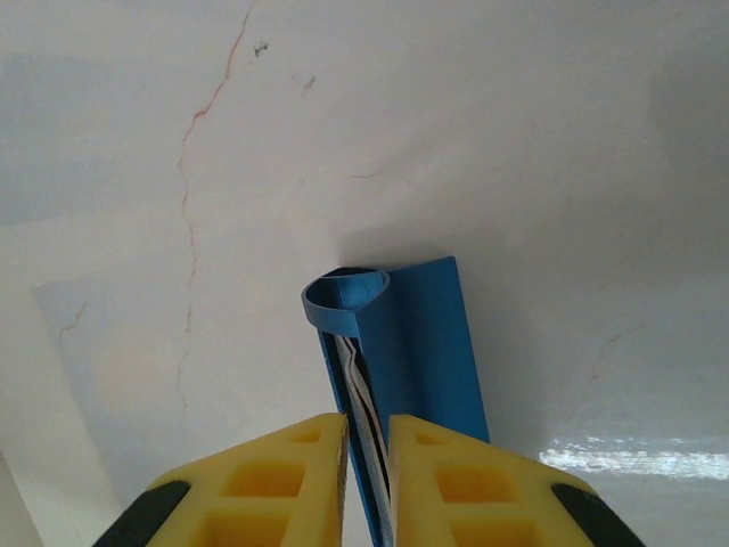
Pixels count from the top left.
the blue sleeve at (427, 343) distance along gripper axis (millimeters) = 35
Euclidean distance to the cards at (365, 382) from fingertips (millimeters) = 17
